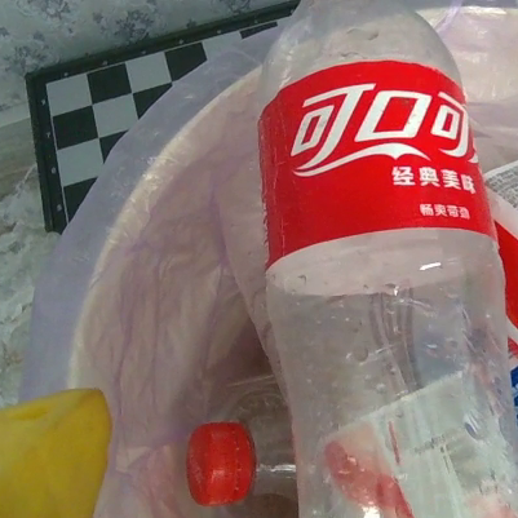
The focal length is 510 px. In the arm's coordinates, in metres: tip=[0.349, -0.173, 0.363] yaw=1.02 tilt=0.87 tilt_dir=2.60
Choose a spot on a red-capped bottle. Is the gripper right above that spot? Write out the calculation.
Red-capped bottle: pixel (368, 186)
Going straight down, the gripper lands at: (315, 422)
Error right in the image ≈ 0.013 m
Error up in the image ≈ 0.050 m
Image right, in the arm's axes = (cos(yaw), sin(yaw)) = (cos(1.02), sin(1.02)) = (0.523, 0.852)
Image up, in the arm's axes = (-sin(yaw), cos(yaw)) = (-0.852, 0.523)
Move = error right × image right + error up × image up = 0.013 × (0.523, 0.852) + 0.050 × (-0.852, 0.523) = (-0.036, 0.037) m
Goal = tip + move = (0.349, -0.173) + (-0.036, 0.037) = (0.313, -0.136) m
Distance to move = √((-0.036)² + 0.037²) = 0.052 m
Lined up (within 0.02 m)? 0.052 ≥ 0.02, so no
